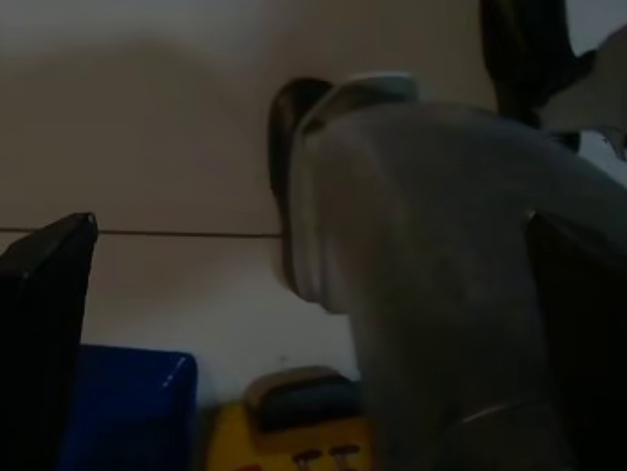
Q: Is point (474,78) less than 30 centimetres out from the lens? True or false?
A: False
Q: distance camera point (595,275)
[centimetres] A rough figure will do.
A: 9 centimetres
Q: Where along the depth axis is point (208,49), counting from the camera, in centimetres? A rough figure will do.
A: 56 centimetres
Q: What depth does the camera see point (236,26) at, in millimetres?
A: 561 millimetres
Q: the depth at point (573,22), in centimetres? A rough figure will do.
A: 61 centimetres
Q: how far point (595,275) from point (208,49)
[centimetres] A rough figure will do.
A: 51 centimetres
